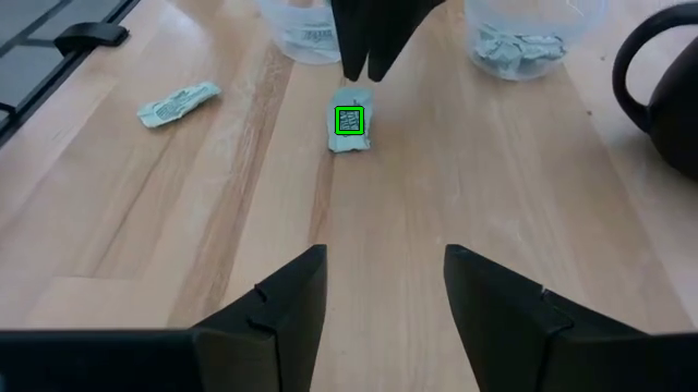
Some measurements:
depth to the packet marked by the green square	254mm
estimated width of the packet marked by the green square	31mm
